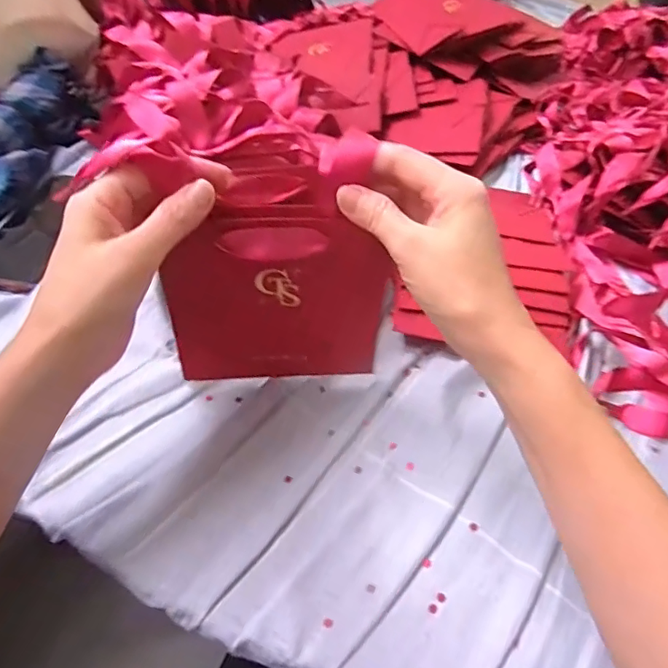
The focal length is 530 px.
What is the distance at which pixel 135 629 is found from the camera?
3.315 ft

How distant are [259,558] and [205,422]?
0.102m

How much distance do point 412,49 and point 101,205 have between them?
539mm

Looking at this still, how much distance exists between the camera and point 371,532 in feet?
1.079

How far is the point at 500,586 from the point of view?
0.312m

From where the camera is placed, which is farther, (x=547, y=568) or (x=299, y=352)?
(x=299, y=352)

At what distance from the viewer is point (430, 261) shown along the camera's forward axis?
253mm

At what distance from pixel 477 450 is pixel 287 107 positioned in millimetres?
299

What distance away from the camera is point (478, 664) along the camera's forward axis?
0.285 m

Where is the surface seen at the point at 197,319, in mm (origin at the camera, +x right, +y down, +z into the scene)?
(-90, -10, 348)

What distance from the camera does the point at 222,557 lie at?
313mm

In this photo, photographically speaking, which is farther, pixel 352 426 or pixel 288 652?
pixel 352 426

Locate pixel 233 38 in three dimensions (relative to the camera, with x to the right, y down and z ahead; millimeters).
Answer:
(-107, -315, 556)

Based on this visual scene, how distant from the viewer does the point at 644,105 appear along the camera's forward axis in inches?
23.42

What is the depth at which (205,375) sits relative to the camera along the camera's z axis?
0.383 m

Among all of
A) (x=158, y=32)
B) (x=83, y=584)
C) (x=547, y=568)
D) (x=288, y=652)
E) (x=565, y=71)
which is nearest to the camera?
(x=288, y=652)

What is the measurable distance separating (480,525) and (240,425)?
6.78 inches

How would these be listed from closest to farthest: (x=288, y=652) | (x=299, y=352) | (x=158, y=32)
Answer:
(x=288, y=652) → (x=299, y=352) → (x=158, y=32)

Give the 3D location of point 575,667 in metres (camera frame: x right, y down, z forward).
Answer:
(0.131, 0.181, 0.287)

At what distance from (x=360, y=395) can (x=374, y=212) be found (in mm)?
162

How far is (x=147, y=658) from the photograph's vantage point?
99.2 centimetres

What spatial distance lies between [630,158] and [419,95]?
25.4 cm

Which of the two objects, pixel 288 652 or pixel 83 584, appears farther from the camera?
pixel 83 584
